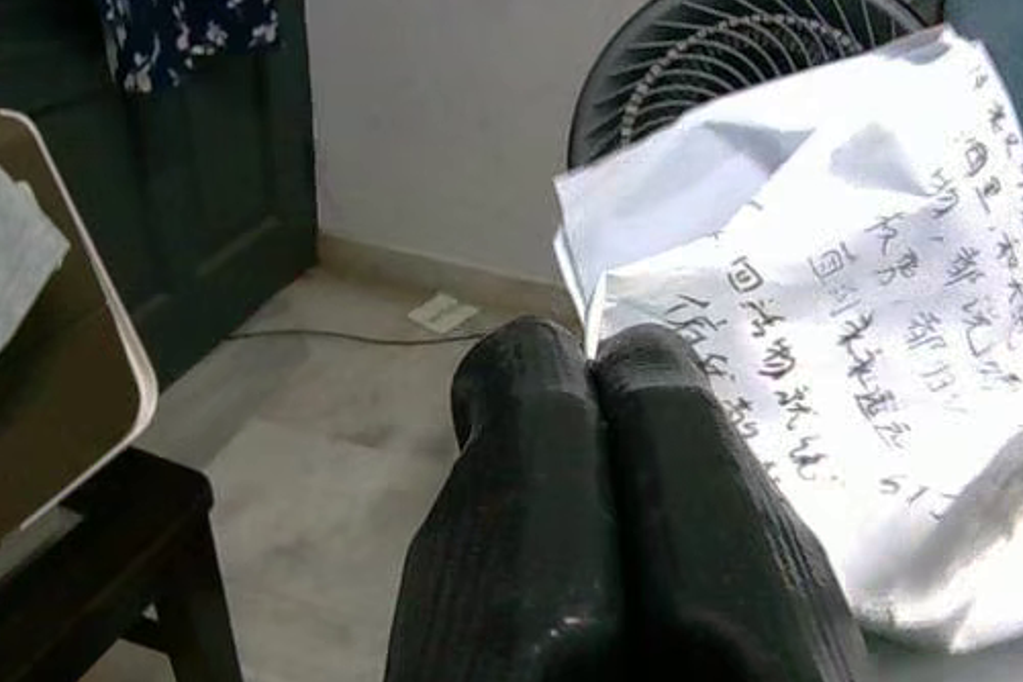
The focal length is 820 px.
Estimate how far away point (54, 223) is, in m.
0.449
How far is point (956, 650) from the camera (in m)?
0.095
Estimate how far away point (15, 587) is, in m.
0.507
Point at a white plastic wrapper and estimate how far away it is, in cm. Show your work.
Pixel: (860, 295)
Opposite edges: (739, 94), (989, 645)
Apparent size = sqrt((989 - 739)^2 + (645 - 94)^2) = 605 px
Physical size: about 8.1 cm
Distance = focal length * physical size / apparent size = 820 * 8.1 / 605 = 11.0 cm
